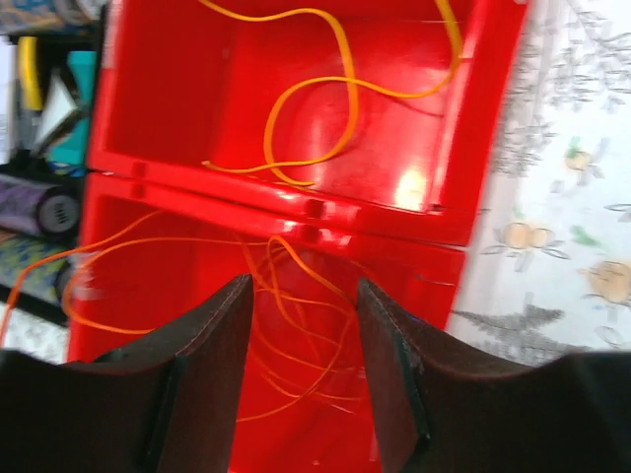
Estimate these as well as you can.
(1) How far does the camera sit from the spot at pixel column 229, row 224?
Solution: 0.160 metres
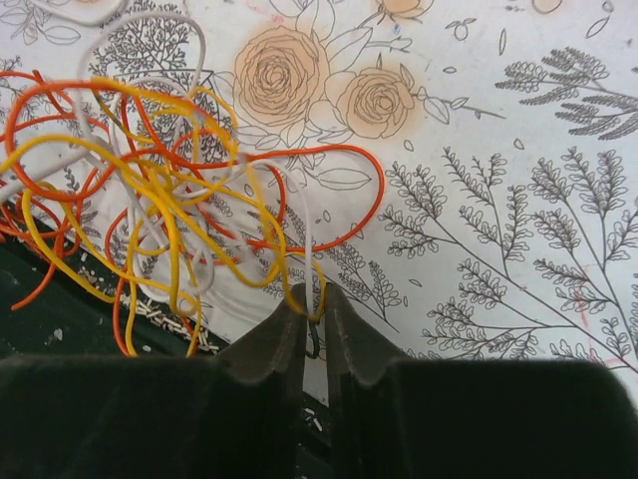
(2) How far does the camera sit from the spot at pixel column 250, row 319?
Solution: 0.104 metres
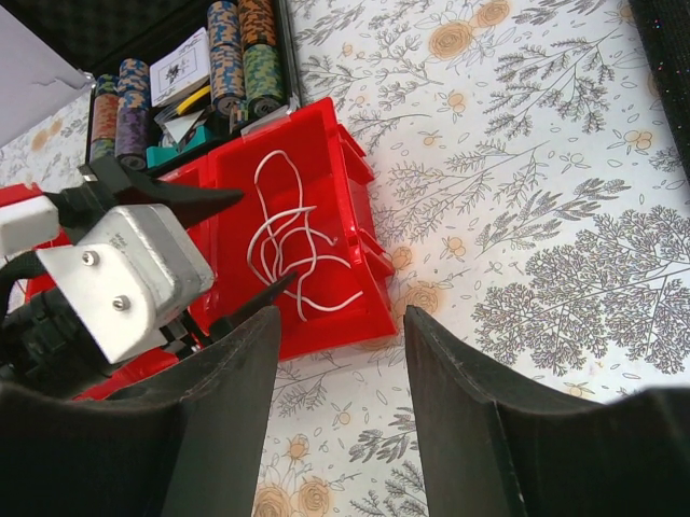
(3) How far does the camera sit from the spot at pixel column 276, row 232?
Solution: 0.388 metres
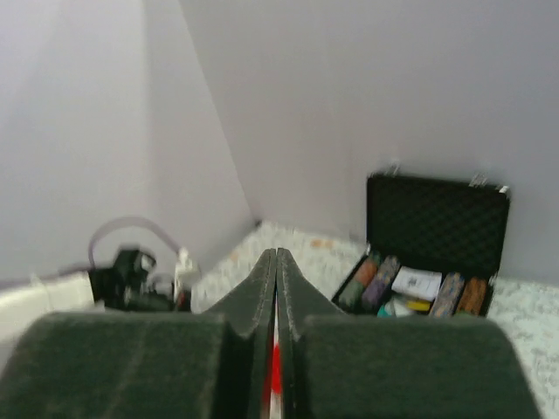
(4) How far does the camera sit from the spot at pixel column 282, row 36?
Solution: 0.782 metres
